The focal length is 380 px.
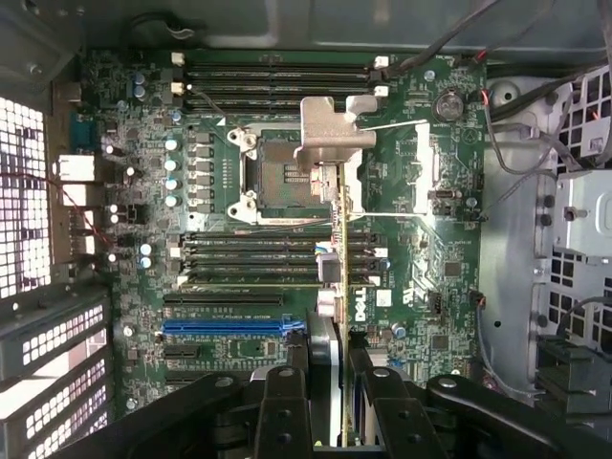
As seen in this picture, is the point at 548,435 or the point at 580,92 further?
the point at 580,92

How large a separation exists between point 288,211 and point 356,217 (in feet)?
0.169

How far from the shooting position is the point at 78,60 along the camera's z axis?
0.899 ft

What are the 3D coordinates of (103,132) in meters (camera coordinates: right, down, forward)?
(-0.150, -0.076, 0.278)

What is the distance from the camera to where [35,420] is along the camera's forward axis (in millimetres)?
205

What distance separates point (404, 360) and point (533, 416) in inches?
8.80

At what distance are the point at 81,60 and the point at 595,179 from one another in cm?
34.9

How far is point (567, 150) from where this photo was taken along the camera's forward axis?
281 millimetres

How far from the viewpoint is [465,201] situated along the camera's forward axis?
28.9 centimetres

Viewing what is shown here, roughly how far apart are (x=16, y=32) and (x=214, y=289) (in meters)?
0.191

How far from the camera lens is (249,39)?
0.269m

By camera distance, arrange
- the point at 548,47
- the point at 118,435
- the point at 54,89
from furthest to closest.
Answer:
the point at 548,47, the point at 54,89, the point at 118,435

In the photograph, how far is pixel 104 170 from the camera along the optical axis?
0.876ft

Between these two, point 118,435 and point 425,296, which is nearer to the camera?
point 118,435

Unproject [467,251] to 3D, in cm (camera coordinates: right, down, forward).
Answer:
(12.6, 1.3, 29.2)

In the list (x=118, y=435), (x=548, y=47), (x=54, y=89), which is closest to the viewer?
(x=118, y=435)

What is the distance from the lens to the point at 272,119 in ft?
0.919

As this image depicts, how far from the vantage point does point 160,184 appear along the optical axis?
0.926 feet

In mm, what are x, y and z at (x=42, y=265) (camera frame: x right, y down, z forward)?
(-170, 20, 241)

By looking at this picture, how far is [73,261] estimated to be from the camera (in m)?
0.267

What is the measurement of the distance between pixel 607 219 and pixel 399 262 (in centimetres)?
13.1

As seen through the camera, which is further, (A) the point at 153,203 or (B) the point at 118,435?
(A) the point at 153,203

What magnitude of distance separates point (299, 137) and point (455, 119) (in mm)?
117
